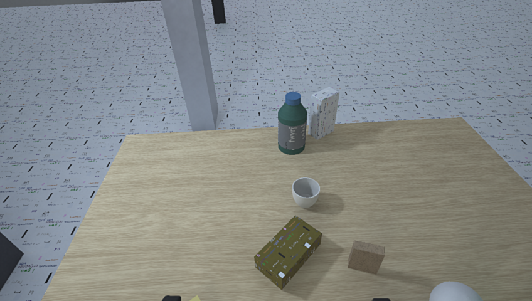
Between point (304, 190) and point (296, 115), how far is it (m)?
0.145

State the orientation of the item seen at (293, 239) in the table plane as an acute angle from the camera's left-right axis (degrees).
48

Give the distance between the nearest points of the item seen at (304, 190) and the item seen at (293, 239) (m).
0.033

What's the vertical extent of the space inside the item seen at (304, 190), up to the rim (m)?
0.034

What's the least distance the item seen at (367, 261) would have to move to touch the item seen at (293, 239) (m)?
0.046

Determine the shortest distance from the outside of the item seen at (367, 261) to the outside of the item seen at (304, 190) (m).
0.101

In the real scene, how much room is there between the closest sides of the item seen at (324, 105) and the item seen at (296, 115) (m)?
0.029

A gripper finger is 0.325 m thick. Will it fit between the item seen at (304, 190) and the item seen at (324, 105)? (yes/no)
No

